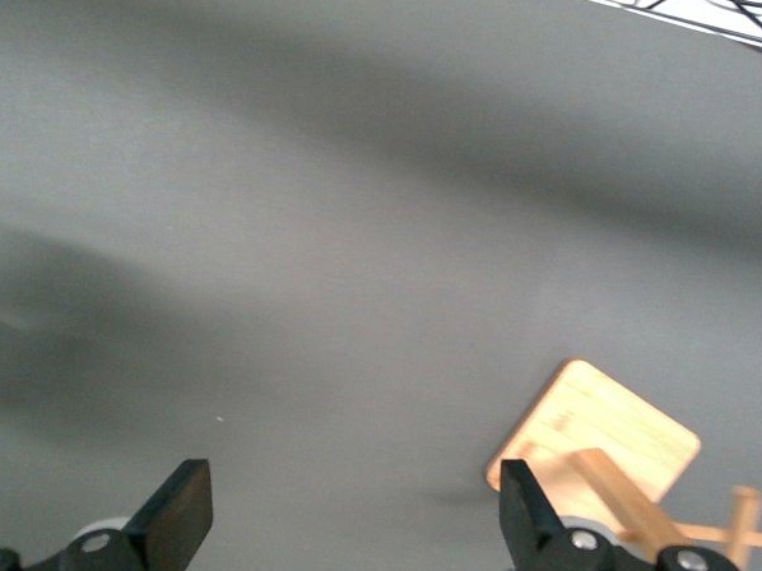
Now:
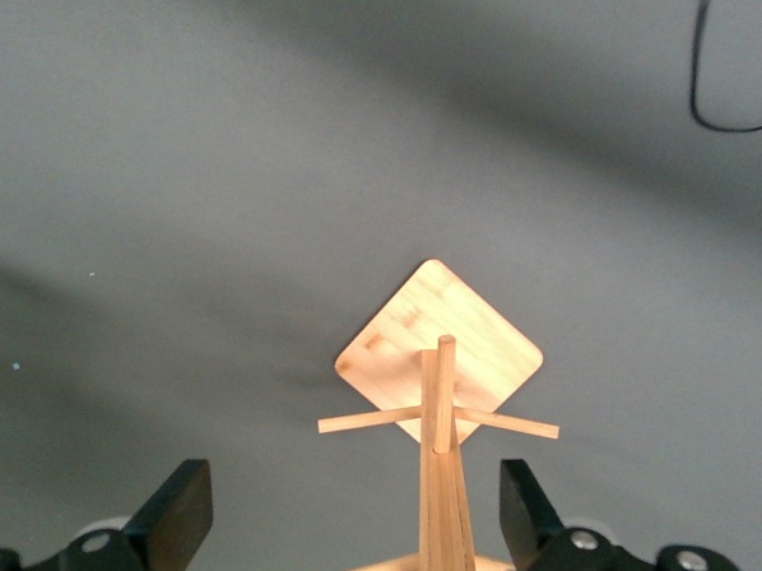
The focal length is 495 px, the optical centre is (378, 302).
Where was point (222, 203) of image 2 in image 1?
[353, 330]
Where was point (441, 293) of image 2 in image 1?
[590, 392]
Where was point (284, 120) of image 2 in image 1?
[410, 241]
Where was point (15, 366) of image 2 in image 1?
hidden
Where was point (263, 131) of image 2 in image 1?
[389, 255]
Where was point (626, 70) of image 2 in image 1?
[741, 154]
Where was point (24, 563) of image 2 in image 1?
on the gripper
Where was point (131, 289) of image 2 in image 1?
[264, 429]
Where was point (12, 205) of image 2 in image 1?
[132, 359]
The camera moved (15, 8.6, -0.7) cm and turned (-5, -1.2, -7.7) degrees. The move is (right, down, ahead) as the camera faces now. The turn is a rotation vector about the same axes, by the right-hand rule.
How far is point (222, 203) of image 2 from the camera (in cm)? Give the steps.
Same point in image 1: (353, 330)
Lens distortion: small
Corrected for the turn = (353, 330) rotated by (5, 1.2, 7.7) degrees = (363, 284)
Parallax in x = 363 - 222 = 141 px
Pixels from centre = 363 - 378 = -15 px
Depth = (focal length · move right - pixels from centre · move ahead) / parallax = (495 · 15 - (-15) · (-0.7)) / 141 = (7425 - 10.5) / 141 = 7414.5 / 141 = 52.6 cm
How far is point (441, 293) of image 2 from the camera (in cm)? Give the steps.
Same point in image 1: (590, 392)
Lens distortion: small
Corrected for the turn = (590, 392) rotated by (5, 1.2, 7.7) degrees = (588, 377)
Parallax in x = 588 - 441 = 147 px
Pixels from centre = 588 - 378 = 210 px
Depth = (focal length · move right - pixels from centre · move ahead) / parallax = (495 · 15 - 210 · (-0.7)) / 147 = (7425 - (-147)) / 147 = 7572 / 147 = 51.5 cm
